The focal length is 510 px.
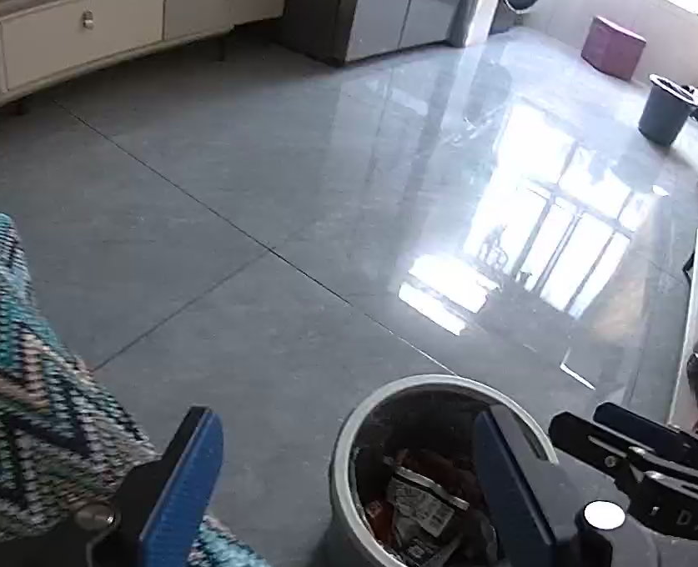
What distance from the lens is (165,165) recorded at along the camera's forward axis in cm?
122.0

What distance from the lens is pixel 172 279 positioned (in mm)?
957

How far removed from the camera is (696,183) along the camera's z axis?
1.977m

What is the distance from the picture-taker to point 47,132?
49.17 inches

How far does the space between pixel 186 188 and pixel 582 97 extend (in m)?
2.161

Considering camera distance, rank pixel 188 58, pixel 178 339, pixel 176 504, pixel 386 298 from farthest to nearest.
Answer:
pixel 188 58
pixel 386 298
pixel 178 339
pixel 176 504

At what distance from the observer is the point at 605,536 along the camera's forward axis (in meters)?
0.070

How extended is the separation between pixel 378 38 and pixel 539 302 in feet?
4.492

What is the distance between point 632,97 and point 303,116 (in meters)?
2.404

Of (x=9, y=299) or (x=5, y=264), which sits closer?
(x=9, y=299)

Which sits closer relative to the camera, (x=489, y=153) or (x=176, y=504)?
(x=176, y=504)

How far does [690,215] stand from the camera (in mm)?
1681

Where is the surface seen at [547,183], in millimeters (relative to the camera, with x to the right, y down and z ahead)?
(645, -326, 1556)

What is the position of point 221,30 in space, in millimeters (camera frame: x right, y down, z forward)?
(-466, -924, 1669)

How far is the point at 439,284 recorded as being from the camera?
42.99 inches

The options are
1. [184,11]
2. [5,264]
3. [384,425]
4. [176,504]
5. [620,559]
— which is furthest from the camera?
[184,11]

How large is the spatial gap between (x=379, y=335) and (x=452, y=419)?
1.256 feet

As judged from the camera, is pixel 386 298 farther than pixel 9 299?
Yes

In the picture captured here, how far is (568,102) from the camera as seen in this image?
2.237m

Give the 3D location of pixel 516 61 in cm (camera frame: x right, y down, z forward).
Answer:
(93.6, -124.1, 256.4)

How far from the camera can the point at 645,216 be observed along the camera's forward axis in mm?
1569

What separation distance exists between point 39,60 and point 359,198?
39.42 inches

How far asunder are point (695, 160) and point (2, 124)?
10.033 ft
